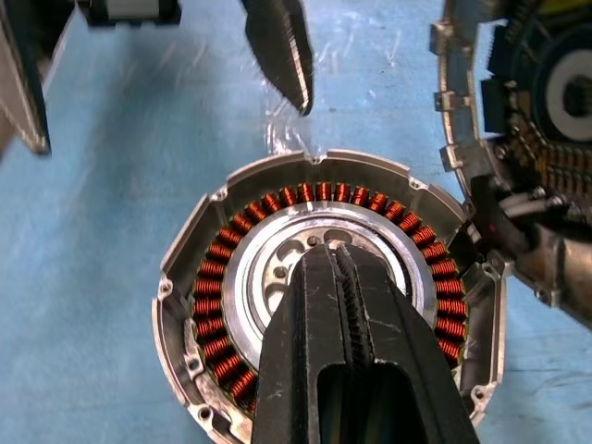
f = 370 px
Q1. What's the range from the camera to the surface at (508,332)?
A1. Close to 12.0 centimeters.

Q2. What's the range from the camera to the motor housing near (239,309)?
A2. Close to 10.2 centimeters.

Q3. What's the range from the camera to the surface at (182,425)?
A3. Close to 10.6 centimeters.

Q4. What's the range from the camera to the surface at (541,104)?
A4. Close to 7.7 centimeters.

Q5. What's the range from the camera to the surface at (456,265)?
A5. Close to 11.1 centimeters.

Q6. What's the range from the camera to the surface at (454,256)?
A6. Close to 11.3 centimeters.

